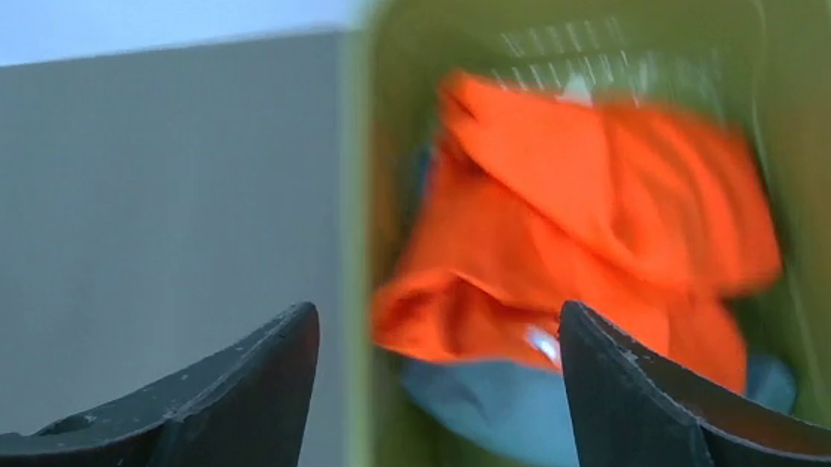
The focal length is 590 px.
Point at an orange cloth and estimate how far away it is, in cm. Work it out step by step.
Location: (620, 205)
Edge pixels: (420, 213), (779, 267)
Span in the image = sqrt((779 - 420)^2 + (267 - 213)^2) = 363 px
True span ≈ 23.5 cm
Distance from the camera = focal length * true span / span in the image = 590 * 23.5 / 363 = 38.2 cm
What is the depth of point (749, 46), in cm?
41.1
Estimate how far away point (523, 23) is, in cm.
44.3
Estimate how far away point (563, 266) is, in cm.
36.0
